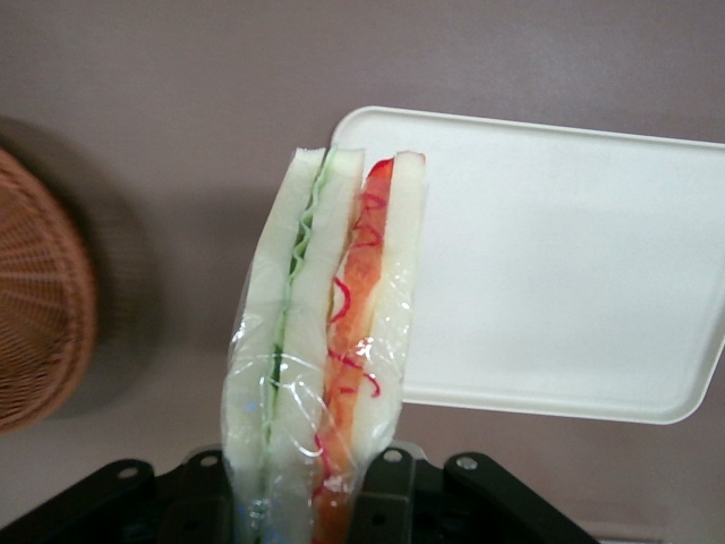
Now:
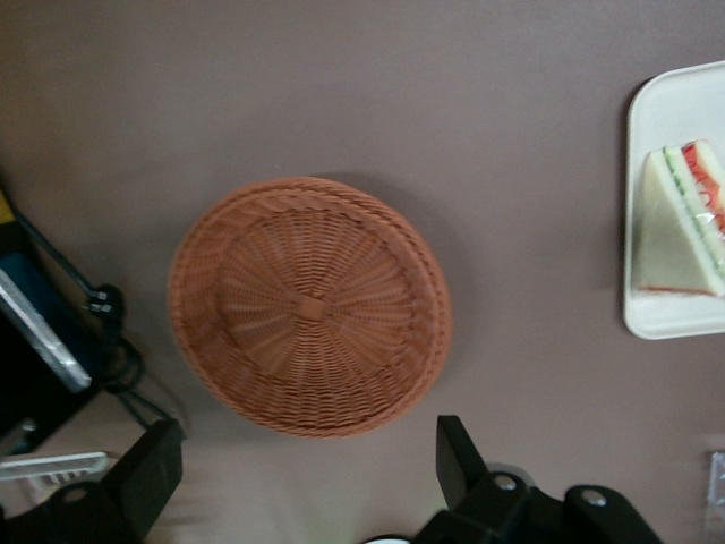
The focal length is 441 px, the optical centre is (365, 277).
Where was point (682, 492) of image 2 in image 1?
out of view
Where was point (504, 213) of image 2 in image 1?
[202, 222]
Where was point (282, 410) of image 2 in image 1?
out of view
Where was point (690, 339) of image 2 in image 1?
hidden
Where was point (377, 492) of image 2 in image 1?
hidden
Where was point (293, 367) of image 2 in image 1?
out of view
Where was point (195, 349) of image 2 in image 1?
out of view
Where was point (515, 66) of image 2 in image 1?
[225, 58]
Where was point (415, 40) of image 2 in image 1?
out of view
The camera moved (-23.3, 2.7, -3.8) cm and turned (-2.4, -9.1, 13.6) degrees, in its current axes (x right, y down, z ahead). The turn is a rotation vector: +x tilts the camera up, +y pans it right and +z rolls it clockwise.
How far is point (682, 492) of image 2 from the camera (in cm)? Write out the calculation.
In image 1: out of view, so can't triangulate
Depth by eye ≈ 54.7 cm
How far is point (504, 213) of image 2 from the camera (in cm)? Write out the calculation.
In image 1: (202, 222)
Lens distortion: small
Without the rotation = (202, 222) rotated by (2.4, 9.1, -13.6) degrees = (267, 236)
Disparity in x = 267 - 504 = -237 px
Pixels from centre = 267 - 365 = -98 px
Depth = (focal length · move right - pixels from centre · move ahead) / disparity = (441 · (-23.3) - (-98) · (-3.8)) / (-237) = (-10275.3 - 372.4) / (-237) = -10647.7 / (-237) = 44.9 cm
